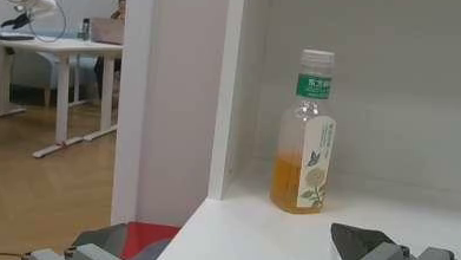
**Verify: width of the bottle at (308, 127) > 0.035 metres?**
yes

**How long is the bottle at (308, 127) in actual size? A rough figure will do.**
It measures roughly 0.20 metres.

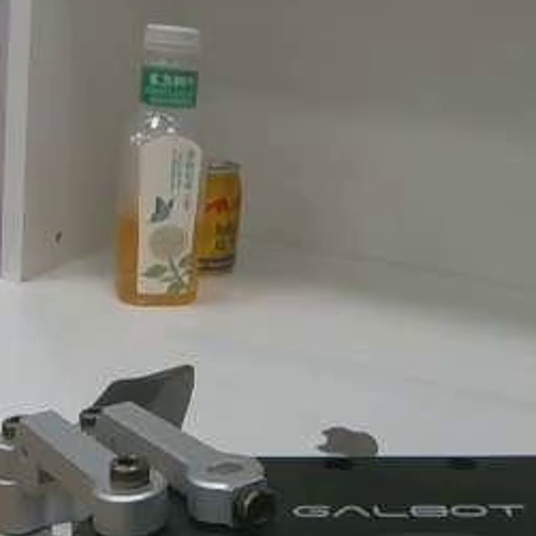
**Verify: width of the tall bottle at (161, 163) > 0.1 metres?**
no

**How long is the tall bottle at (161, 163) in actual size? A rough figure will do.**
It measures roughly 0.20 metres.

